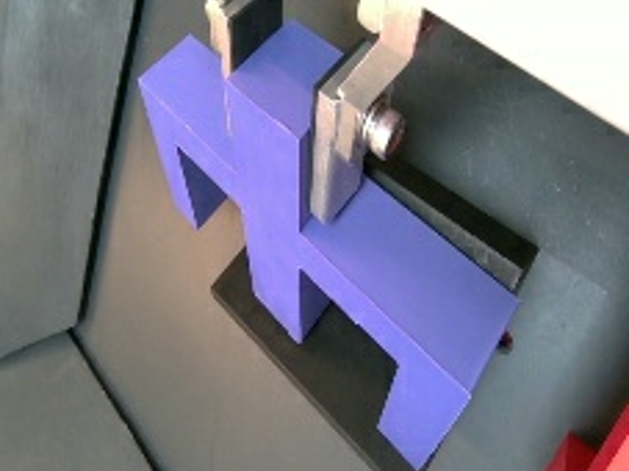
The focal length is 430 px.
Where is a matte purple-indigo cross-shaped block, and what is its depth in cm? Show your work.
Pixel: (245, 137)
Opposite edges: (180, 42), (478, 379)
Size in the image = √((478 - 180)² + (379 - 42)²) = 450 px
True size ≈ 15.6 cm
Depth = focal length · true size / size in the image = 430 · 15.6 / 450 = 14.9 cm
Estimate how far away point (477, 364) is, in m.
0.125
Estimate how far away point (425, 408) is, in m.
0.143
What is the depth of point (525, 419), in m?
0.176
